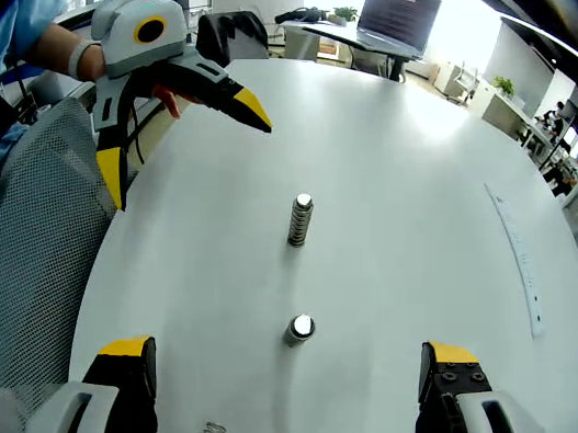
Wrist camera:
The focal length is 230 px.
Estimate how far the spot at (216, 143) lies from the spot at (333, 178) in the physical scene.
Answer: 17 cm
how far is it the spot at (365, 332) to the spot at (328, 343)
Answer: 3 cm
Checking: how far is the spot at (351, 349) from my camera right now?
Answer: 16 cm
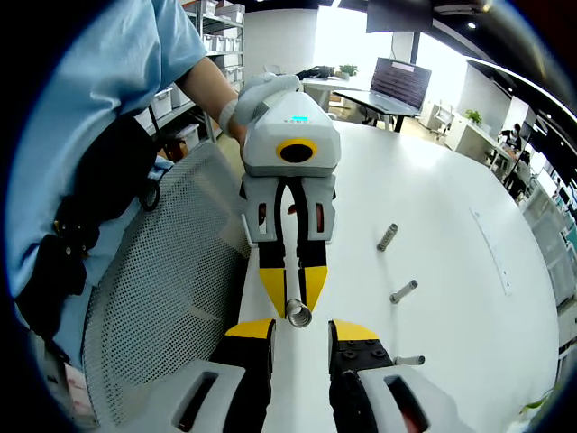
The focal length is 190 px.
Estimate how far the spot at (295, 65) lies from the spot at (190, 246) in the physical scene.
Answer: 421 cm
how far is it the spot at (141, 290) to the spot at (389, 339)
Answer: 31 cm
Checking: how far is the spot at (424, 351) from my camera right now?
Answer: 19 cm
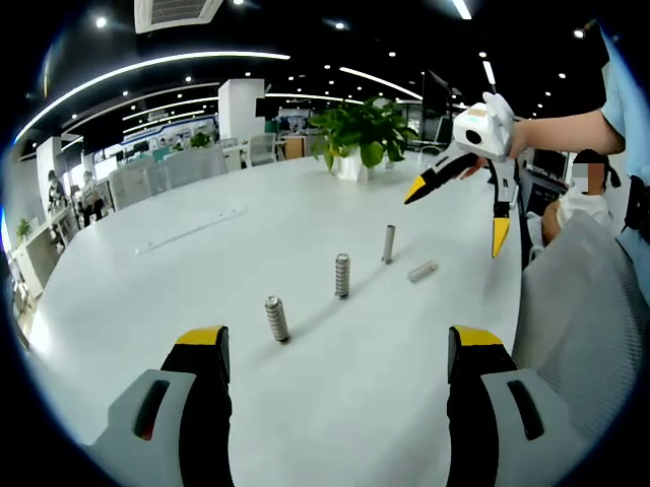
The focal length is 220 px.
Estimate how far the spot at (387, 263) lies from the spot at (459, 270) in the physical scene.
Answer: 12 cm
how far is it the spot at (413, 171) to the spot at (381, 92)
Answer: 598 cm
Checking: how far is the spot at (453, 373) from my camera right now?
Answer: 7 cm
